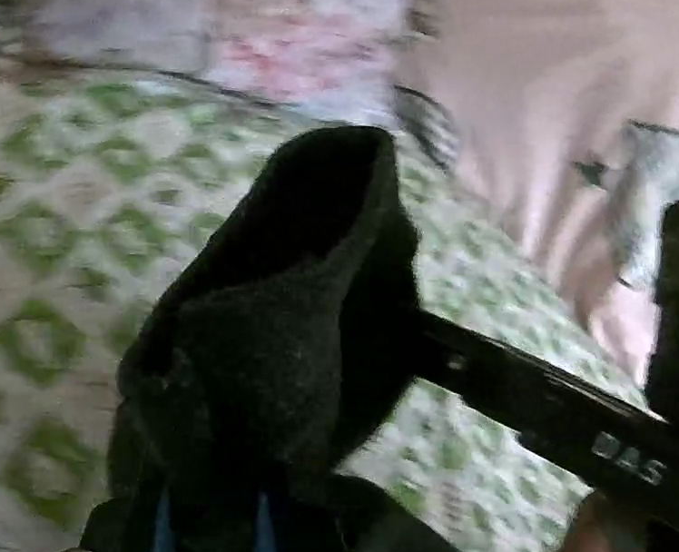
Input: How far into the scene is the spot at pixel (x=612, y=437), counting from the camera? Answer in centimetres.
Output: Roughly 12.3 cm.
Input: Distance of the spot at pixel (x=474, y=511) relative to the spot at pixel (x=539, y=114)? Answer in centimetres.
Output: Roughly 40.9 cm.
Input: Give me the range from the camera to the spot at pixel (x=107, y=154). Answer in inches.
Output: Roughly 12.8 in.
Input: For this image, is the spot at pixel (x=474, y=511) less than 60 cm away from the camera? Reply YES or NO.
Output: YES.
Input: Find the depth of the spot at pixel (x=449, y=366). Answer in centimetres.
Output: Roughly 16.3 cm.
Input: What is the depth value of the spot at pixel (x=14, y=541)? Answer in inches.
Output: Roughly 6.8 in.
